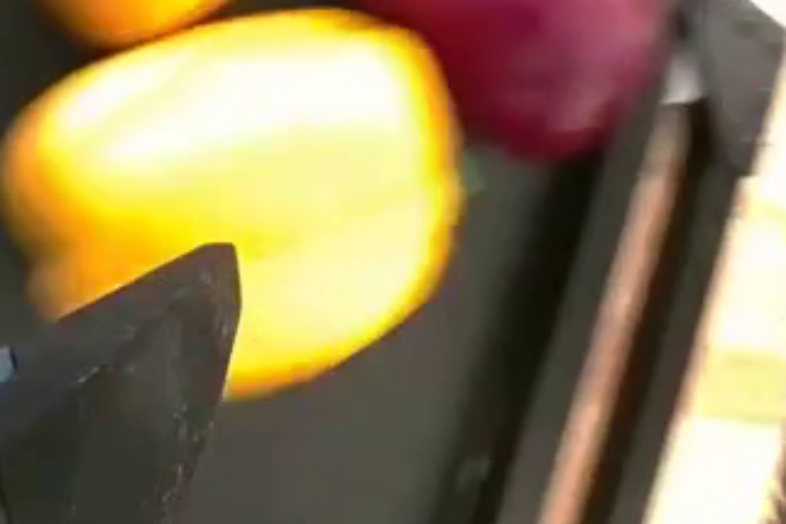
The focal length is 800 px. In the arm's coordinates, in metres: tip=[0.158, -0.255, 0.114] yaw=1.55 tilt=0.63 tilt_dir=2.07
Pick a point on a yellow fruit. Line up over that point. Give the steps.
Yellow fruit: pixel (258, 135)
Where the gripper would land: (352, 232)
Gap right in the picture ≈ -0.018 m
Gap up in the picture ≈ 0.021 m
Picture right, in the arm's axes = (cos(yaw), sin(yaw)) = (cos(1.55), sin(1.55)) = (0.021, 1.000)
Picture up, in the arm's axes = (-sin(yaw), cos(yaw)) = (-1.000, 0.021)
Move = gap right * picture right + gap up * picture up = -0.018 * (0.021, 1.000) + 0.021 * (-1.000, 0.021) = (-0.021, -0.018) m
Target = tip + move = (0.158, -0.255) + (-0.021, -0.018) = (0.137, -0.273) m
Distance to move = sqrt((-0.021)^2 + (-0.018)^2) = 0.028 m
Lined up to begin with (within 0.02 m)? 0.028 >= 0.02, so no
